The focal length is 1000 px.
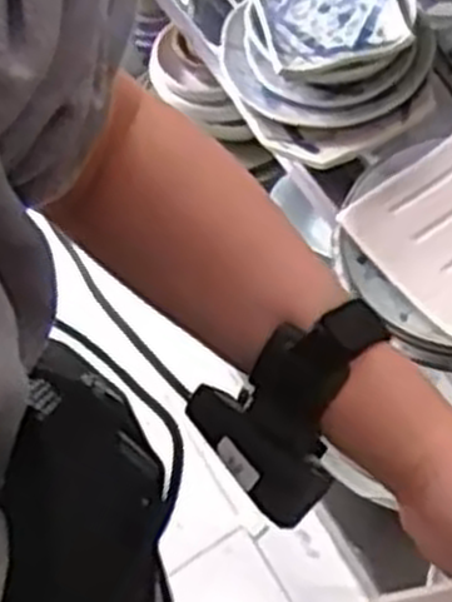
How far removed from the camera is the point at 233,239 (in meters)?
0.419

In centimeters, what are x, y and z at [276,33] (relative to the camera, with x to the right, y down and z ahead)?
(4.5, -24.6, 89.9)

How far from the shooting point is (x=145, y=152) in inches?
16.45

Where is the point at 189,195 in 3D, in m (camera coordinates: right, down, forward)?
(-0.015, -0.044, 0.419)

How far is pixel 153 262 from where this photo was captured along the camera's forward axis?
0.430 metres

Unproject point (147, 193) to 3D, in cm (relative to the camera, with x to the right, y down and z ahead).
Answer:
(-3.3, -4.5, 42.0)

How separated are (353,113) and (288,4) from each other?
0.126 metres

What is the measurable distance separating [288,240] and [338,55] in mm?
499

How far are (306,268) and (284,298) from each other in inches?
0.63

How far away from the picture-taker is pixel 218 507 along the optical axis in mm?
1403

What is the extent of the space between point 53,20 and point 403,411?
0.204 metres

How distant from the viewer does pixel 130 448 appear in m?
0.447

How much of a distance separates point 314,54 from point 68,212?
1.658 feet

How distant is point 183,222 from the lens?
1.378 feet

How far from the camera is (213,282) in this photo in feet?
1.380

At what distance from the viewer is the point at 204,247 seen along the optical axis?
42.0 centimetres

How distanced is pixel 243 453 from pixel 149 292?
8.1 cm

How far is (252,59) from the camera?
0.924 metres
